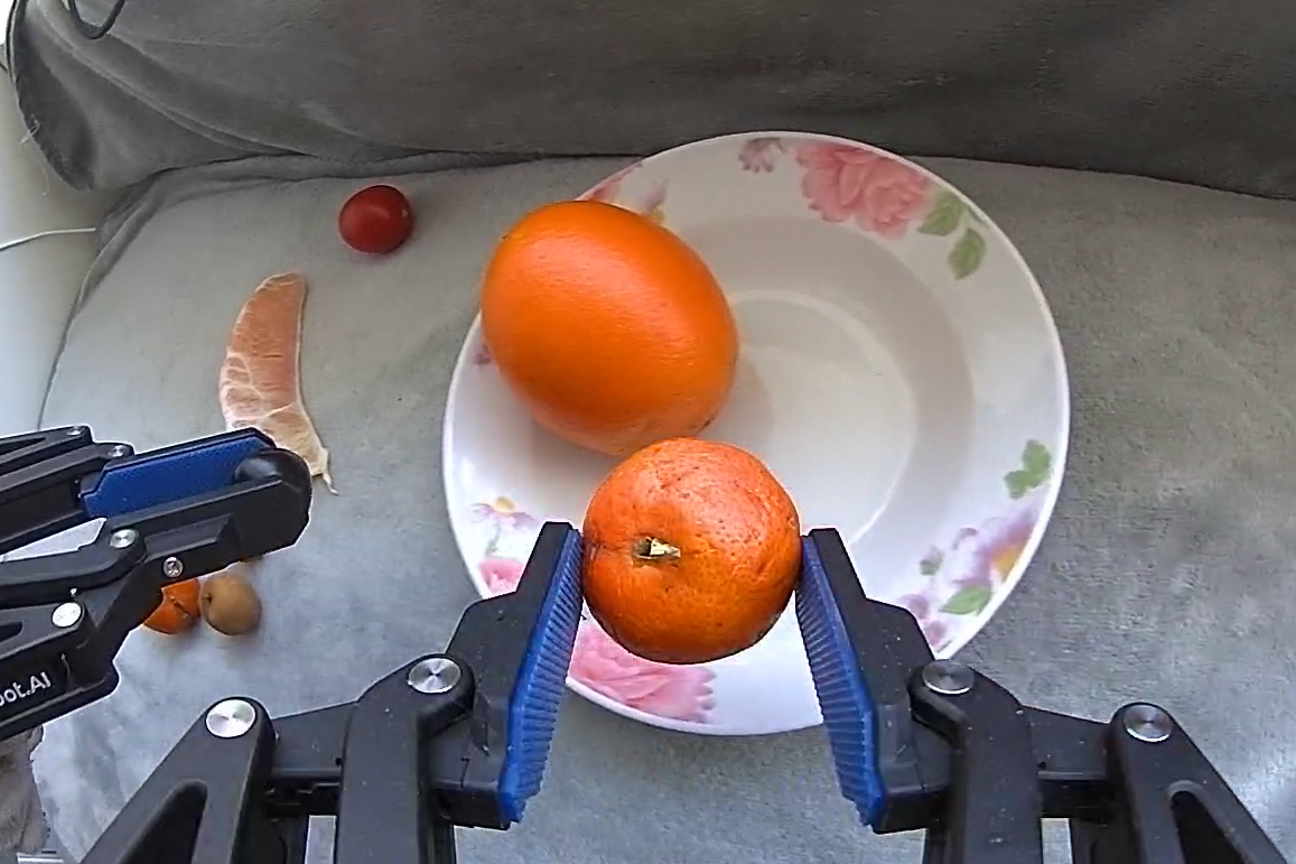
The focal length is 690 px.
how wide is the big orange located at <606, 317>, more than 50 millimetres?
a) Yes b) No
a
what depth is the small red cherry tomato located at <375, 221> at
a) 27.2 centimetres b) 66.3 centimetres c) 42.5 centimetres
a
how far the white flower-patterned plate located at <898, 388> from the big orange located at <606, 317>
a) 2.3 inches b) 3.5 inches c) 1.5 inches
b
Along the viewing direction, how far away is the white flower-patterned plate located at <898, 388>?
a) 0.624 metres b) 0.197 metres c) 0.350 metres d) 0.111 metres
b
